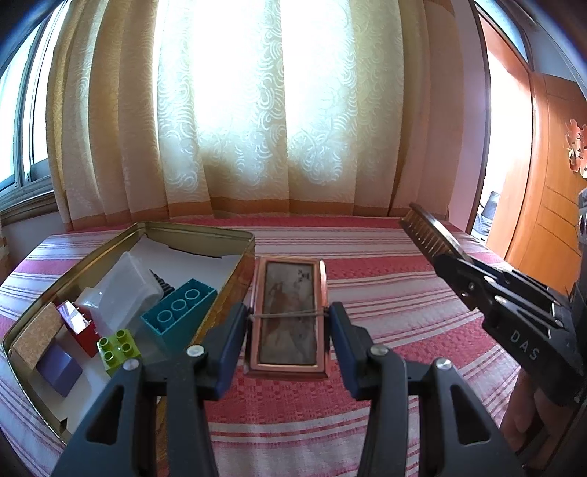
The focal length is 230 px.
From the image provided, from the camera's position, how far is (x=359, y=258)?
1.117 feet

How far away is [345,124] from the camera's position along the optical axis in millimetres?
380

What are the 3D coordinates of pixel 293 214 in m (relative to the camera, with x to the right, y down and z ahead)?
(0.015, -0.081, 0.486)

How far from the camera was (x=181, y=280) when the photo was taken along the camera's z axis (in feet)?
0.827

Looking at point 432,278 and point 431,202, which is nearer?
point 432,278

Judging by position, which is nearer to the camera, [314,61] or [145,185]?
[314,61]

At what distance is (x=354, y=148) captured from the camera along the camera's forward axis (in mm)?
414

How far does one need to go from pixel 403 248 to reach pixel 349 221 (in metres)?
0.141

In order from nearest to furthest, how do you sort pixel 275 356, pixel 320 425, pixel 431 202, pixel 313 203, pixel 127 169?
pixel 275 356, pixel 320 425, pixel 127 169, pixel 313 203, pixel 431 202

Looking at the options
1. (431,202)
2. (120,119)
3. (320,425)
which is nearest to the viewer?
(320,425)

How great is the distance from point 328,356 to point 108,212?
50.9 cm

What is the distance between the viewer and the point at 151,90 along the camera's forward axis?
0.894ft

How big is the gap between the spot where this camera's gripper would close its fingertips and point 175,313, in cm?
9.2

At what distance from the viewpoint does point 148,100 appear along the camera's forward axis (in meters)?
0.279

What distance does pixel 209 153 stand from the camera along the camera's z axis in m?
0.404

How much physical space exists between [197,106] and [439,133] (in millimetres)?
565

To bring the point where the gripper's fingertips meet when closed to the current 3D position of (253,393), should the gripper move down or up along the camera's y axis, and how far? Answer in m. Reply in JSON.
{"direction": "down", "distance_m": 0.075}

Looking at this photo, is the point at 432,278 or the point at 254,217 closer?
the point at 432,278

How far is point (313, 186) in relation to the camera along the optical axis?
45.7 cm

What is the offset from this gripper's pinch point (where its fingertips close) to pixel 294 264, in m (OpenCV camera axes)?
(0.005, -0.027, 0.003)

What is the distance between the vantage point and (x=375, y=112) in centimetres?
39.7

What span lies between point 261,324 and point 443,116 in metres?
0.628

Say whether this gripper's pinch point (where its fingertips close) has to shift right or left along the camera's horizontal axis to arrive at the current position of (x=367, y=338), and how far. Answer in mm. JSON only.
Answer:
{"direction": "right", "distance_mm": 34}

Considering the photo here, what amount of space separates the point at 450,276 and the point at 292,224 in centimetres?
33.9

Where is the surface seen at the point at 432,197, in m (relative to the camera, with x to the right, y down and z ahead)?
(0.413, -0.151, 0.525)

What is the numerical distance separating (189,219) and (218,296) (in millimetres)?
318

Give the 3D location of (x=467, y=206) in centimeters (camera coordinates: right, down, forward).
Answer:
(70.0, -17.4, 64.6)
